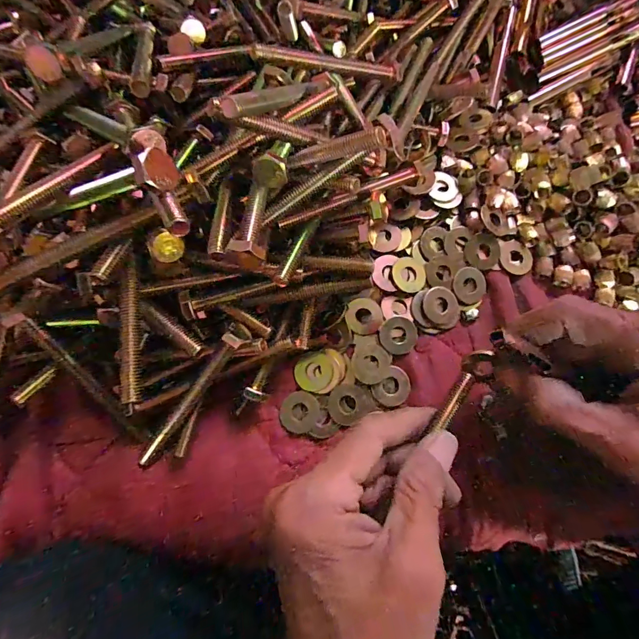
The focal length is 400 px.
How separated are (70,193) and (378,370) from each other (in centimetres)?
19.0

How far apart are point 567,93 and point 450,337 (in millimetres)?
221

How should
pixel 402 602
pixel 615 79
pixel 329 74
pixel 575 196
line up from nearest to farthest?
pixel 402 602, pixel 329 74, pixel 575 196, pixel 615 79

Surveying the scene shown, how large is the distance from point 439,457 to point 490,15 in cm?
31.2

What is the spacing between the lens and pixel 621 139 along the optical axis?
272 mm

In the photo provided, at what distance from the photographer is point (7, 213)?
159 millimetres

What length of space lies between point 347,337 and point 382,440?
83mm

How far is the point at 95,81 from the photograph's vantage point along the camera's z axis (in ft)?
0.673

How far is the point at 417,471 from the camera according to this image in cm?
18.9

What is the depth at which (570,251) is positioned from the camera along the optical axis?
0.263 metres

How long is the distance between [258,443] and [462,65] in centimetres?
31.4

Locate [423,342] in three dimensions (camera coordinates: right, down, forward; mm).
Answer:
(70, 14, 261)

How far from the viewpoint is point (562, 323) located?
0.593ft

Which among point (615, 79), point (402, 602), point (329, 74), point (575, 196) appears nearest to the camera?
point (402, 602)

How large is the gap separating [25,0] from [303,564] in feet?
1.312

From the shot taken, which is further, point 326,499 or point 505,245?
point 505,245

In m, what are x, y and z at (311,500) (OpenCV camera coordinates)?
(-0.002, 0.071, 0.168)

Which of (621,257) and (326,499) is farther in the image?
(621,257)

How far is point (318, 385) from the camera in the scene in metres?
0.258

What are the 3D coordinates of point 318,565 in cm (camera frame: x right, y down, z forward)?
(0.1, 9.1, 16.0)

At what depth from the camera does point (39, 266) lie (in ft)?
0.610

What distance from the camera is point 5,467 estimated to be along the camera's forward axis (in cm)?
25.0

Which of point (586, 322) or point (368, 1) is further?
point (368, 1)
